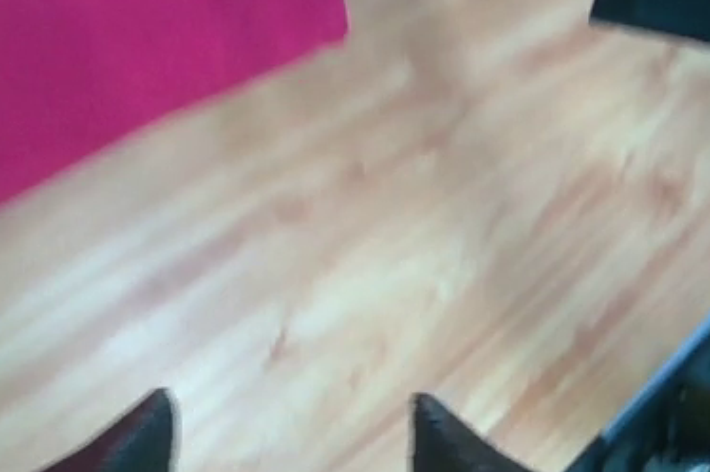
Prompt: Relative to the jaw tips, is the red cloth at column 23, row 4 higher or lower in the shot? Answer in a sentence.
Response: The red cloth at column 23, row 4 is higher in the shot.

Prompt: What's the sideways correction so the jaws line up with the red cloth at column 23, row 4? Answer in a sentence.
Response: The lateral shift required before the jaws line up with the red cloth is 11.5 cm left.

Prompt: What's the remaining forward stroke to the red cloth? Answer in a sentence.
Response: The remaining forward travel before the fingers are even with the red cloth is 21.8 cm.

